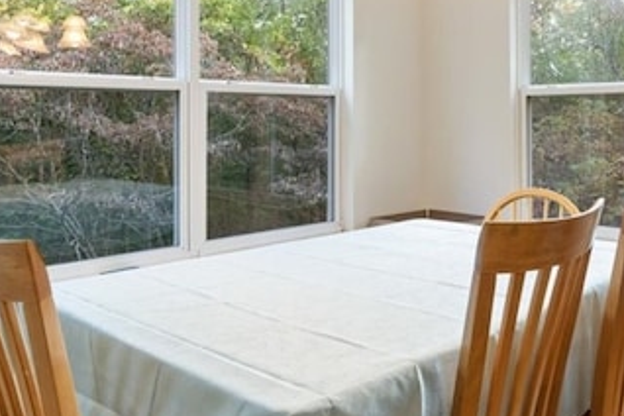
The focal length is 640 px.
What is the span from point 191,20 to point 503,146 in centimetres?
169

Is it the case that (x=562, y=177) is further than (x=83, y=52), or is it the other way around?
(x=562, y=177)

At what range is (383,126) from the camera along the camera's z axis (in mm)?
3498

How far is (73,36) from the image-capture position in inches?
97.2

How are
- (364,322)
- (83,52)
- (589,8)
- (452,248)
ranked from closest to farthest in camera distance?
(364,322) → (452,248) → (83,52) → (589,8)

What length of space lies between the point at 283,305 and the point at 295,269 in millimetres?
330

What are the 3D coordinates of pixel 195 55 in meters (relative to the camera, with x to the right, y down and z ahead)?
(-0.48, -0.65, 2.75)

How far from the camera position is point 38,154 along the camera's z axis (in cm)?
245

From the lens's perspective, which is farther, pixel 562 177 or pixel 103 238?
pixel 562 177

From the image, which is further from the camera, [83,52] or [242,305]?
[83,52]

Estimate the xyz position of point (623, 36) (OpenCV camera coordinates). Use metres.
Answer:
(1.47, -0.81, 2.84)

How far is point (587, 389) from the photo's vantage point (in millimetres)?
1498

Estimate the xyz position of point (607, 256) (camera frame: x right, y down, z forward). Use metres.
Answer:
(0.86, 0.14, 1.81)

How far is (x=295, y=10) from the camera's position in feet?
10.3

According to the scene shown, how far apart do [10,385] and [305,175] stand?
230cm

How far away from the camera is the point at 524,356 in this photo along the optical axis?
1.11 metres

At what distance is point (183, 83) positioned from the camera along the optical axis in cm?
274

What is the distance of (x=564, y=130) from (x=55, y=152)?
230cm

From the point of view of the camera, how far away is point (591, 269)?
1615mm

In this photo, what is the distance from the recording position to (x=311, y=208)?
3332 millimetres

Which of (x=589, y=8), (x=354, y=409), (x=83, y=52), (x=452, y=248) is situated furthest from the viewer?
(x=589, y=8)

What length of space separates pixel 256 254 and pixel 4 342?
916 millimetres

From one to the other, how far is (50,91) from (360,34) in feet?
5.09
